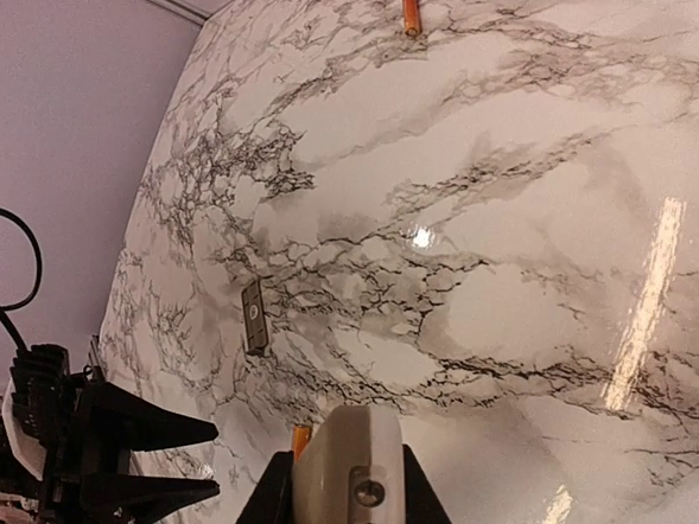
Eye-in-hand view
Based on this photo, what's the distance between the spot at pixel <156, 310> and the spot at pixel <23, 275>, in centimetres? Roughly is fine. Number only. 43
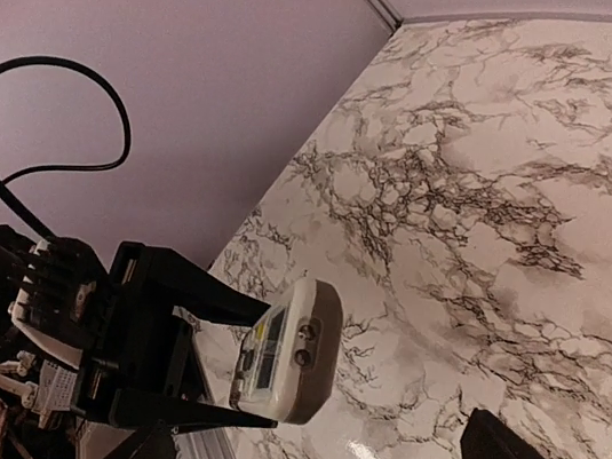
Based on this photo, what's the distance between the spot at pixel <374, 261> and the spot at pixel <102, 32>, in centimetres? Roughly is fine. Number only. 59
